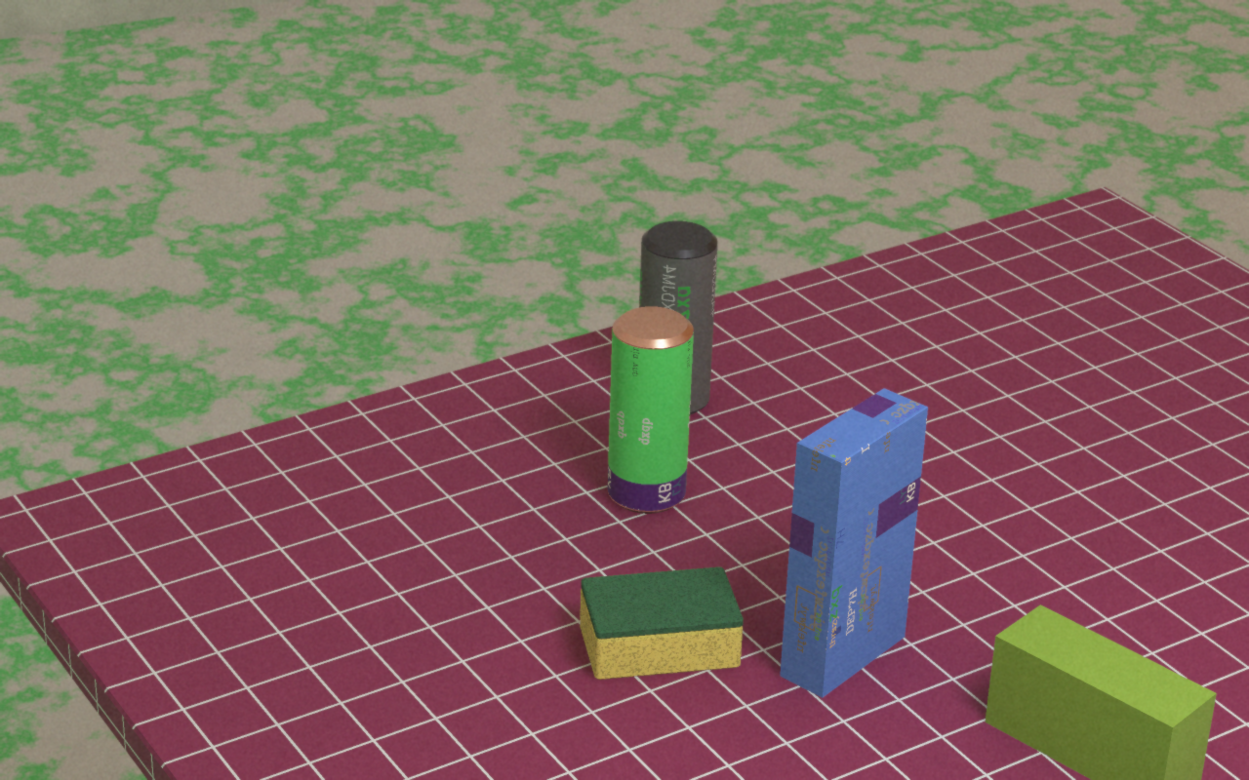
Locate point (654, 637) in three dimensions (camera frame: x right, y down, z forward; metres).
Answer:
(0.018, 0.150, 1.604)

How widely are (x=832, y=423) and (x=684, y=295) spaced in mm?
300

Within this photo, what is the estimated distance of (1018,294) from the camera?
206.1 cm

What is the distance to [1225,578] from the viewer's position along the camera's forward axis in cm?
172.9

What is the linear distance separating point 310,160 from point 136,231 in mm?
309

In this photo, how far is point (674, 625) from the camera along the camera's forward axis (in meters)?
1.603

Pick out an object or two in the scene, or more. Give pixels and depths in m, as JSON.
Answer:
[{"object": "box", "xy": [852, 540], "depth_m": 1.562}, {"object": "block", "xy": [1096, 703], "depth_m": 1.520}]

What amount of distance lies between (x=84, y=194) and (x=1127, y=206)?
1.795 m

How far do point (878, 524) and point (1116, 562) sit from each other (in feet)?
0.784

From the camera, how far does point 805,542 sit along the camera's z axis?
1563mm

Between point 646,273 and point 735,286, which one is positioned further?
point 735,286

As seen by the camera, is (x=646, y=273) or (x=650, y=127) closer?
(x=646, y=273)

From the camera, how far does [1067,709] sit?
153.8 centimetres

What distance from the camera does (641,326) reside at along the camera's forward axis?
5.656ft

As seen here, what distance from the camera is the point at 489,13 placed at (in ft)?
13.671

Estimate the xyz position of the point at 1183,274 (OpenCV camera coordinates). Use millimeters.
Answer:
(443, -92, 2098)

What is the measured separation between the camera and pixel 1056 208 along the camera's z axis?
2.194m

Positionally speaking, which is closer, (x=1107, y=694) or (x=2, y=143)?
(x=1107, y=694)
